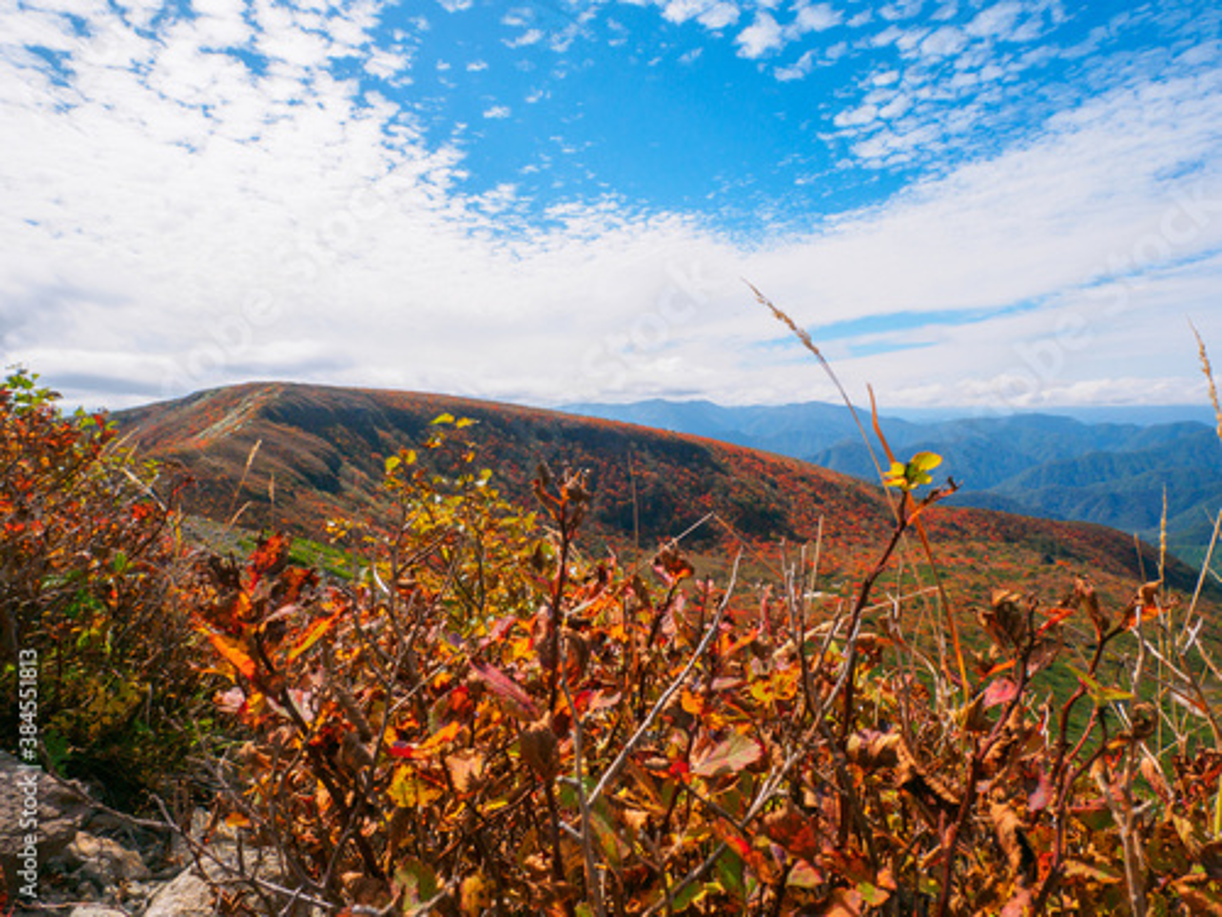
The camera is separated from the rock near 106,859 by 1.007 meters.
